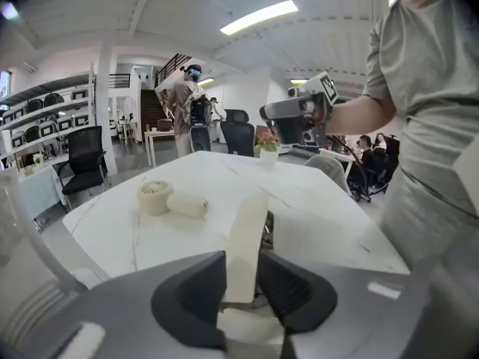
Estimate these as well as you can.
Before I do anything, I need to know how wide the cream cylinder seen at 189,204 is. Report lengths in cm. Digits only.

3.7

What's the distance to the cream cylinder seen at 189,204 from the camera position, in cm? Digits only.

20.5

